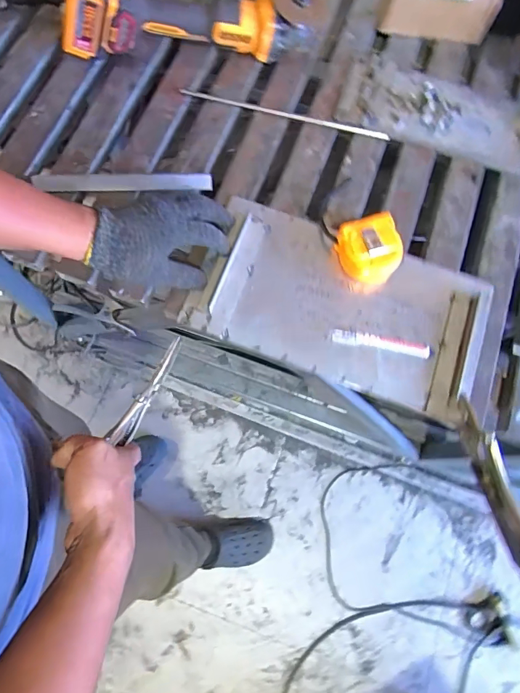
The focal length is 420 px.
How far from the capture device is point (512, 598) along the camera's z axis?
121.2 cm

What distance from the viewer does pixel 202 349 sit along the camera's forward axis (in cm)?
120.8

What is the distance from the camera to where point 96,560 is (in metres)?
0.327

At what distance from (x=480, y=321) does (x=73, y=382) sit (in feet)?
3.913

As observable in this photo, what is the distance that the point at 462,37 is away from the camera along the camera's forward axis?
65.8 centimetres

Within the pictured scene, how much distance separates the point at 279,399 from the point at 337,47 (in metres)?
0.830

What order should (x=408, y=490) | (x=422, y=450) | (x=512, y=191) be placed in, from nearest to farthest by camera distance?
(x=512, y=191) → (x=422, y=450) → (x=408, y=490)

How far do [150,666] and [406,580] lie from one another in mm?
755

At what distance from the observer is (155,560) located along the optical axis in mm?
741

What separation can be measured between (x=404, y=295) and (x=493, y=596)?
43.39 inches

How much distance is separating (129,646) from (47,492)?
97.4cm

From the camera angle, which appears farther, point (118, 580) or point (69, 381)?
point (69, 381)

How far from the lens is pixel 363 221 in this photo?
1.764 feet

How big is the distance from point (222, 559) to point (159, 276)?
0.960 metres

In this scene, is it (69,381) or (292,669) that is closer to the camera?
(292,669)

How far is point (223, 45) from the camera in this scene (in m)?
0.625

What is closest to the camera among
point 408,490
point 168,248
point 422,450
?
point 168,248

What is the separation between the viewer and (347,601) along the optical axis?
1212 mm

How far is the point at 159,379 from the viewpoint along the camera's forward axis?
20.59 inches

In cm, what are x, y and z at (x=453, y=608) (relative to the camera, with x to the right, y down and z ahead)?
(55.3, 75.0, 120.5)

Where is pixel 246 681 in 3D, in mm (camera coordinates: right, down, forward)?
(-36, 915, 1152)

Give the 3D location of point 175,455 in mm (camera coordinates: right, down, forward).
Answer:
(-262, 338, 1304)

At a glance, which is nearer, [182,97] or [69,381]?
[182,97]
